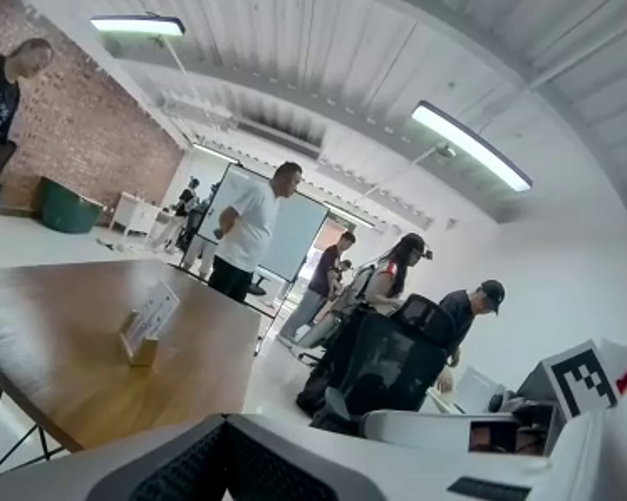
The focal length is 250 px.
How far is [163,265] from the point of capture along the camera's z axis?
1.018 metres

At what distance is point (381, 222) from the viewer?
221.97 inches

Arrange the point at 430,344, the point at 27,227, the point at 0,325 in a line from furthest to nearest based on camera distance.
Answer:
the point at 27,227
the point at 430,344
the point at 0,325

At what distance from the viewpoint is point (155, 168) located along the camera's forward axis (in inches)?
186.17

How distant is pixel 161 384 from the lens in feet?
1.102

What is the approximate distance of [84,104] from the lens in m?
2.373

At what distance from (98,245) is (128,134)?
7.192ft

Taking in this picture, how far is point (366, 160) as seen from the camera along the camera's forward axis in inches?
160.27

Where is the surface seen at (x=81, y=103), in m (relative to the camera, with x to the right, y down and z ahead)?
(-2.923, -2.216, 2.298)

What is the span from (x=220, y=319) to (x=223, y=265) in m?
1.050

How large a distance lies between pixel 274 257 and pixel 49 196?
3104mm

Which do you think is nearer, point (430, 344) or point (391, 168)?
point (430, 344)

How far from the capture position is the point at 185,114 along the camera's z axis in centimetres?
406.0

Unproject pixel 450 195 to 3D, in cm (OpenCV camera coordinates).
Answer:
(204.9, -83.2, 384.5)

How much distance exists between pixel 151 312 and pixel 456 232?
4.736 metres

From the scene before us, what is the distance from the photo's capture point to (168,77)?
3.308 m

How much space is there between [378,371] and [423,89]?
7.977 feet

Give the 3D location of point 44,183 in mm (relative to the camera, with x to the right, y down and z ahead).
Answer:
(-3422, -1078, 2115)

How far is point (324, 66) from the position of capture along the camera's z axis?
2440mm

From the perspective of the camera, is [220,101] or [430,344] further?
[220,101]

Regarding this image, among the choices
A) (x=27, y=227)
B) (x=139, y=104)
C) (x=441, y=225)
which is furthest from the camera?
(x=441, y=225)

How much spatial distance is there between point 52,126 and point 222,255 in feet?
10.021

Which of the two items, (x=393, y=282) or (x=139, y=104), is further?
(x=139, y=104)
